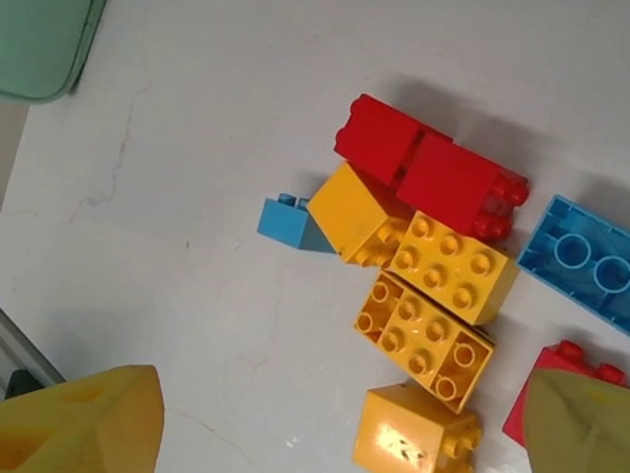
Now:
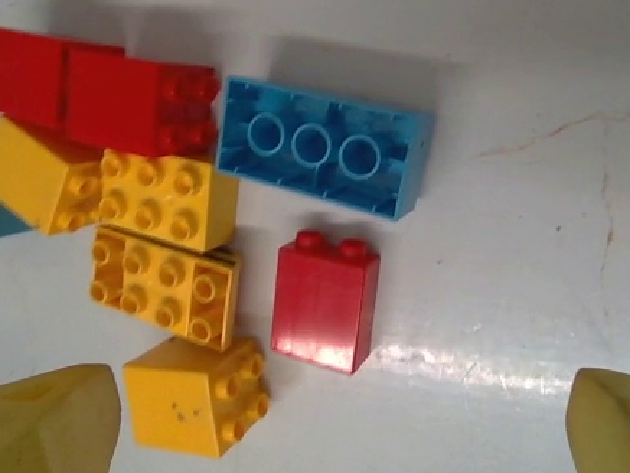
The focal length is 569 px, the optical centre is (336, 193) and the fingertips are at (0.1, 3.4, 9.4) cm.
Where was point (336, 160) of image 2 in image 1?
[629, 295]
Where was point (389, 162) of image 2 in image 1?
out of view
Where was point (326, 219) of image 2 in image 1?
[589, 339]
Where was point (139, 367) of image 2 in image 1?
[381, 396]
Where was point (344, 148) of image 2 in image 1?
out of view
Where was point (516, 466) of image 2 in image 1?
out of view
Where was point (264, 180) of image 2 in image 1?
[557, 288]
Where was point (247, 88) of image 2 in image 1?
[569, 209]
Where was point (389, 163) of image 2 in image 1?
out of view
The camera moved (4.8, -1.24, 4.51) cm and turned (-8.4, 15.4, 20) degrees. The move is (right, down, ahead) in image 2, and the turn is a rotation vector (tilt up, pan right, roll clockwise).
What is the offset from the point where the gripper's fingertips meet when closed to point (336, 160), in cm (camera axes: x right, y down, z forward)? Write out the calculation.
Same point in image 1: (629, 295)
Lens distortion: small
With the camera's turn undone = (629, 295) rotated by (8.4, -15.4, -20) degrees = (458, 135)
Shift in x = 458 - 336 = 122 px
Pixels from centre = 458 - 336 = 122 px
Depth = (focal length * move right - pixels from centre * move ahead) / shift = (569 * 4.8 - 122 * 4.51) / 122 = (2731.2 - 550.22) / 122 = 2180.98 / 122 = 17.9 cm
Right of the camera = (x - centre x) * depth / focal length = (336 - 336) * 17.9 / 569 = 0.0 cm
Down from the camera = (y - centre y) * depth / focal length = (160 - 193) * 17.9 / 569 = -1.0 cm
Offset = (right, down, depth) - fingertips = (0.0, -1.0, 17.9) - (0.1, 3.4, 9.4) = (-0.1, -4.4, 8.5) cm
If I closed now, would that point be between the fingertips? no
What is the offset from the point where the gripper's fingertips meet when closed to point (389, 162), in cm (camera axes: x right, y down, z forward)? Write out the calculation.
Same point in image 1: out of view, so can't triangulate
Depth by eye ≈ 17.1 cm
Right of the camera = (x - centre x) * depth / focal length = (389 - 336) * 17.1 / 569 = 1.6 cm
Down from the camera = (y - centre y) * depth / focal length = (162 - 193) * 17.1 / 569 = -0.9 cm
Offset = (right, down, depth) - fingertips = (1.6, -0.9, 17.1) - (0.1, 3.4, 9.4) = (1.5, -4.3, 7.7) cm
If I closed now, would that point be between the fingertips? no
